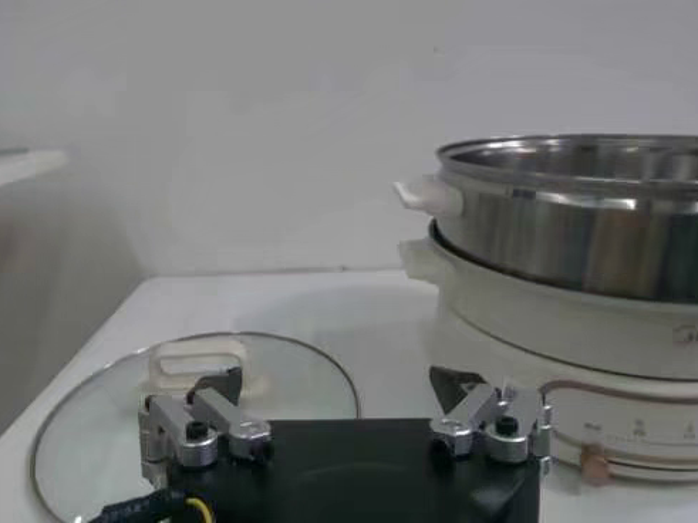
Straight-line distance, the spot at pixel (614, 192) to the spot at pixel (64, 219)? Use mm. Reply in plain English.
About 732 mm apart.

Straight-line distance, the spot at pixel (366, 77) to the spot at pixel (157, 290)? Use mm. Reply in plain English.
About 436 mm apart.

Straight-line distance, the spot at pixel (350, 364) to the spot at pixel (630, 222)? Use mm. Reply in plain English.
About 305 mm apart.

Please tell me the depth of the spot at pixel (366, 77) as seen from the camera. Use mm. Reply in plain English.
Roughly 660 mm.

Need depth of the spot at pixel (630, 222) from the camera. Use mm. Reply in plain English.
282 mm.

Depth check: which is nearer the camera, the spot at pixel (614, 192) or the spot at pixel (350, 364)? Reply in plain English.
That would be the spot at pixel (614, 192).

Along the viewing direction, how far away is the spot at pixel (64, 219)? Use mm. Reply in plain English.
Somewhere near 699 mm.

What depth does the camera see the spot at pixel (330, 219) at? Use mm. Reply in plain English.
About 731 mm from the camera.

